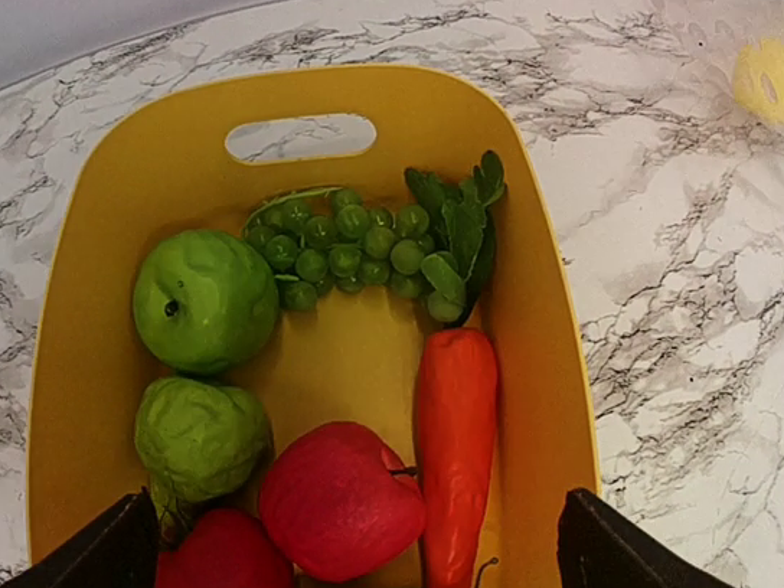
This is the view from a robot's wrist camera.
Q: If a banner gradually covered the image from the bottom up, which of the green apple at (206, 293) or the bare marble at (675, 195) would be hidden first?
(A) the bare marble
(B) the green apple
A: B
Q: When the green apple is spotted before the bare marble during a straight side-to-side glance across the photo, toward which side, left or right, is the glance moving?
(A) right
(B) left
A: A
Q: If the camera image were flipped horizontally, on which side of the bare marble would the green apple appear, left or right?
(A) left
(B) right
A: B
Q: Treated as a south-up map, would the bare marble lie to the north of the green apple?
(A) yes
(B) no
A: B
